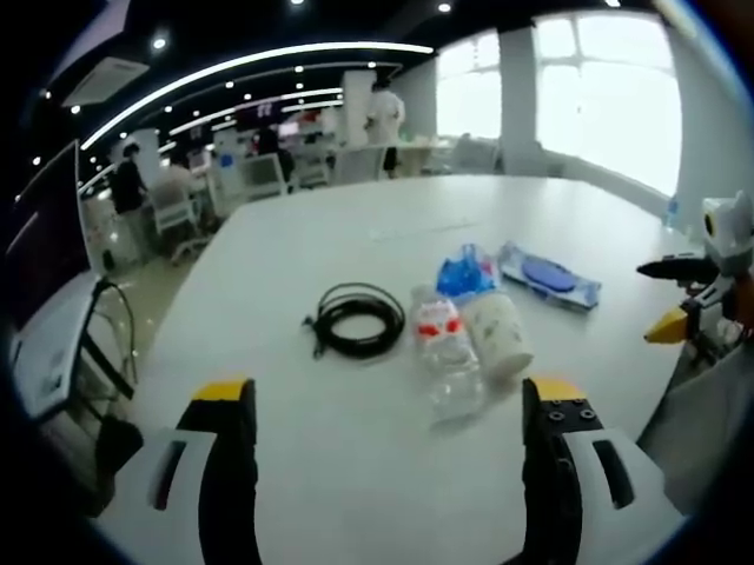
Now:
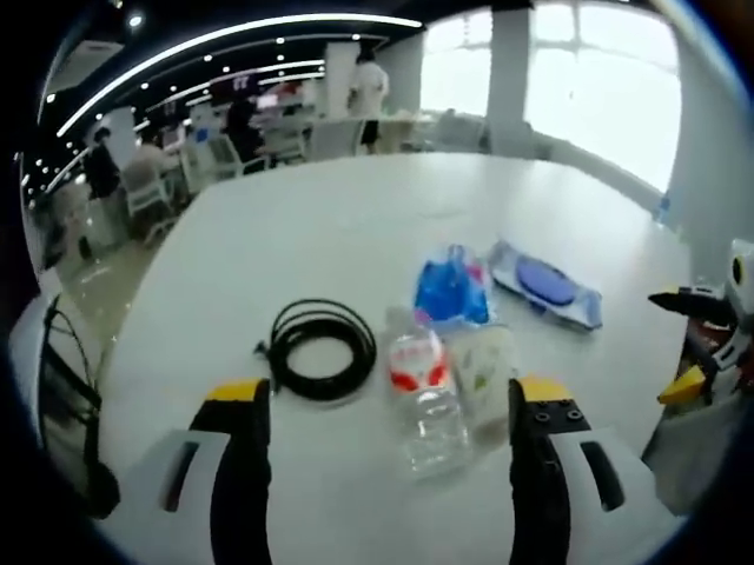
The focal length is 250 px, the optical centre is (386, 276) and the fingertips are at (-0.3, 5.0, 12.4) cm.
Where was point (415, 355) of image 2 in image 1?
[436, 312]
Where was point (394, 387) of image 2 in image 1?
[420, 338]
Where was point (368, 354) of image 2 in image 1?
[398, 324]
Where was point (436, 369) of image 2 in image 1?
[452, 321]
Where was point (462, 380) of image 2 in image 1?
[474, 334]
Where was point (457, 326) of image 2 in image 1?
[469, 298]
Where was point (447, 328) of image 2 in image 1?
[460, 301]
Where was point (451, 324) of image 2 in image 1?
[464, 297]
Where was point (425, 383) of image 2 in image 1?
[444, 330]
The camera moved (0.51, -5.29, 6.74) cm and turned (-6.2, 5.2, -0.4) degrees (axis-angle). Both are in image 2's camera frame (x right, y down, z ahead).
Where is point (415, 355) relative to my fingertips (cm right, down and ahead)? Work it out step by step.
Same point in image 1: (436, 312)
Lens distortion: small
Corrected for the turn = (436, 312) rotated by (6.2, -5.2, 0.4) degrees = (412, 285)
Disparity in y = 285 - 355 = -70 px
Pixels from centre = 285 - 276 = 9 px
Depth = (focal length * move down - pixels from centre * move ahead) / disparity = (250 * (-5.29) - 9 * 6.74) / (-70) = (-1322.5 - 60.66) / (-70) = -1383.16 / (-70) = 19.8 cm
Right of the camera ≈ 2.4 cm
Down from the camera ≈ 6.5 cm
Offset = (right, down, depth) - fingertips = (2.4, 6.5, 19.8) - (-0.3, 5.0, 12.4) = (2.7, 1.5, 7.4) cm
Between the fingers? no
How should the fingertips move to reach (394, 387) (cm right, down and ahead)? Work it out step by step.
Same point in image 1: (420, 338)
Lens distortion: too large to triangulate
Depth by eye ≈ 18.1 cm
Right of the camera ≈ 0.6 cm
Down from the camera ≈ 8.7 cm
Offset = (right, down, depth) - fingertips = (0.6, 8.7, 18.1) - (-0.3, 5.0, 12.4) = (0.9, 3.7, 5.7) cm
Between the fingers? no
